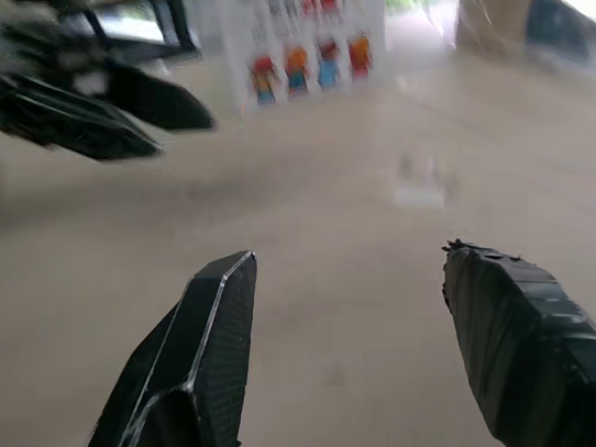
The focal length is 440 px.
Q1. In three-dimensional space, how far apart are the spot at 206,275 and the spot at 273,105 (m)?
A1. about 0.300 meters

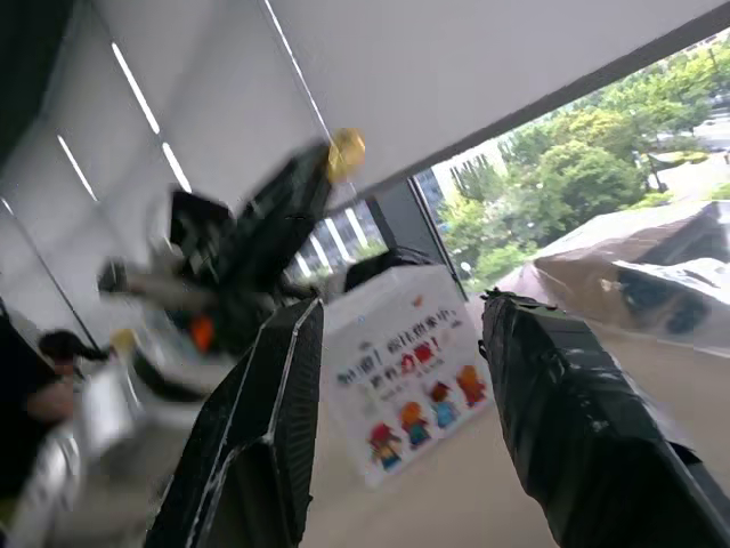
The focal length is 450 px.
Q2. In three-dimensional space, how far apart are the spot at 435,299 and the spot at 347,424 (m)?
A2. about 0.131 meters

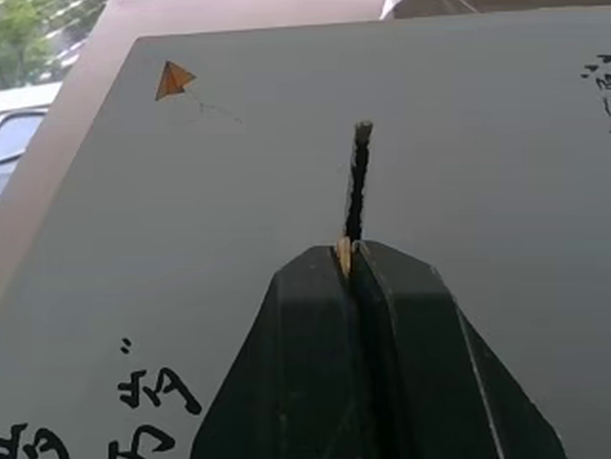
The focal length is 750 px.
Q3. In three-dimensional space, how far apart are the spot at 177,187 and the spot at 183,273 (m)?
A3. about 0.021 meters

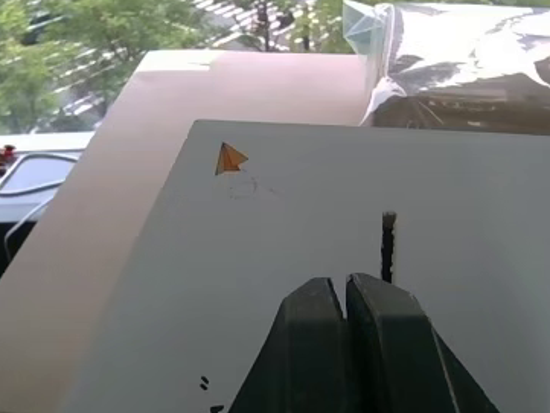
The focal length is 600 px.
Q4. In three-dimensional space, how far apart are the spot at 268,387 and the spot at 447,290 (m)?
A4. about 0.066 meters

